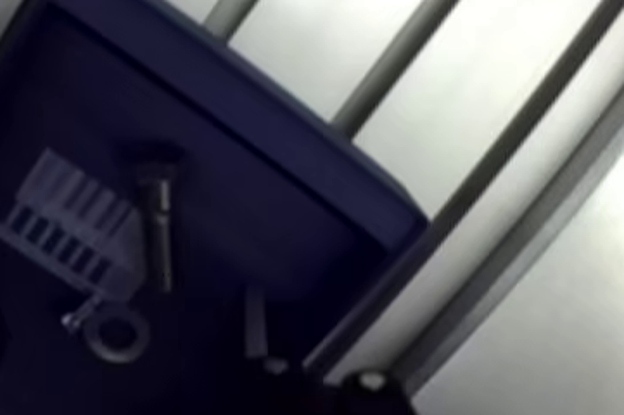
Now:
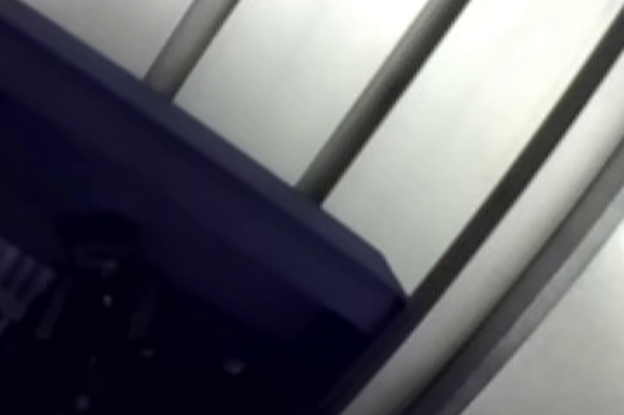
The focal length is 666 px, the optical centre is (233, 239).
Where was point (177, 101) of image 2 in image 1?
[231, 44]
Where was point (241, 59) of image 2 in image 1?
[286, 12]
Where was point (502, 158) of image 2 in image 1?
[508, 107]
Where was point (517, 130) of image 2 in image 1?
[521, 83]
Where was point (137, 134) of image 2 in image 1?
[203, 66]
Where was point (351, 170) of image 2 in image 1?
[378, 111]
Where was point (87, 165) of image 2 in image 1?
[150, 97]
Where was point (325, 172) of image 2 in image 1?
[356, 112]
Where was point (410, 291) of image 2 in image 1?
[431, 215]
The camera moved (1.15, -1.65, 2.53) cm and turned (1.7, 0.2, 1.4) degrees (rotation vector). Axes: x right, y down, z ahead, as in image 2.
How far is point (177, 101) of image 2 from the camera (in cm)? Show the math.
In image 1: (231, 44)
Lens distortion: small
Corrected for the turn = (231, 44) rotated by (-1.7, -0.2, -1.4) degrees = (224, 65)
Parallax in x = 224 - 177 = 47 px
Pixels from centre = 224 - 233 = -9 px
Depth = (focal length × move right - pixels from centre × move ahead) / parallax = (666 × 1.15 - (-9) × 2.53) / 47 = (765.9 - (-22.77)) / 47 = 788.67 / 47 = 16.8 cm
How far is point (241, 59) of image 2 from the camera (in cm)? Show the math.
In image 1: (286, 12)
Lens distortion: too large to triangulate
Depth by eye ≈ 16.5 cm
